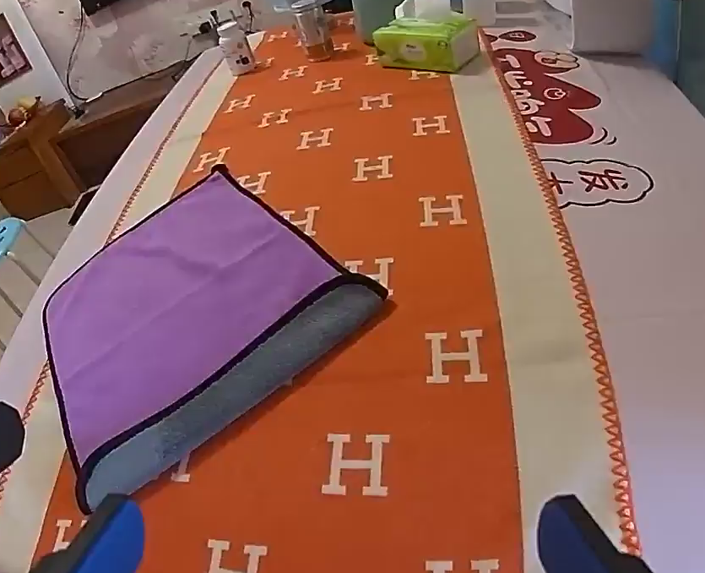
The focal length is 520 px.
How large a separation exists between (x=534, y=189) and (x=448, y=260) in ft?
0.434

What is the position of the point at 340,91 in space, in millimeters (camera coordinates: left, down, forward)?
(17, -298, 749)

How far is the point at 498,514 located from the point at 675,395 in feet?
0.514

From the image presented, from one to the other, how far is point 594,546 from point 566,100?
650 mm

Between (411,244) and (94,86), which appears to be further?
(94,86)

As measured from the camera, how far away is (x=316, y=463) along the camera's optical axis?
0.340 meters

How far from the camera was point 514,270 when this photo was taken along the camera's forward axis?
424 millimetres

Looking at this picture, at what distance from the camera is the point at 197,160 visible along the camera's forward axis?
70.1cm

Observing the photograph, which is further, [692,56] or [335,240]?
[692,56]

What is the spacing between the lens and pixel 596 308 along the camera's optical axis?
378mm

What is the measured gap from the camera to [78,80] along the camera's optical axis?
244.3cm

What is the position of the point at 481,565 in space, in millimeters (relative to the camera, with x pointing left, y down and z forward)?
(-78, 162, 266)

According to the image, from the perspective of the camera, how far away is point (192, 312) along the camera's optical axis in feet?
1.541

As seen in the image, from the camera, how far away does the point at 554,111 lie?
597 mm

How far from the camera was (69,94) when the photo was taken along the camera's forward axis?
244.1 centimetres

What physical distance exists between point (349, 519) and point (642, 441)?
20.3cm

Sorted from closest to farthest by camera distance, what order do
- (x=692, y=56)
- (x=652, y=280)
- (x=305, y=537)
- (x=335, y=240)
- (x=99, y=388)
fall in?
(x=305, y=537)
(x=652, y=280)
(x=99, y=388)
(x=335, y=240)
(x=692, y=56)

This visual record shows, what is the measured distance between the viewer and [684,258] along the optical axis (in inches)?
15.48

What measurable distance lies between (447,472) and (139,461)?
0.229 meters

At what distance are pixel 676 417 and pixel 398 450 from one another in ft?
0.654

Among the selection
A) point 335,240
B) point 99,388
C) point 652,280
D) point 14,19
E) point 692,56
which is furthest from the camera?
point 14,19

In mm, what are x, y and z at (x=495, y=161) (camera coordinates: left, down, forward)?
(-154, -138, 539)

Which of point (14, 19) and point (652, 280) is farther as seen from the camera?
point (14, 19)
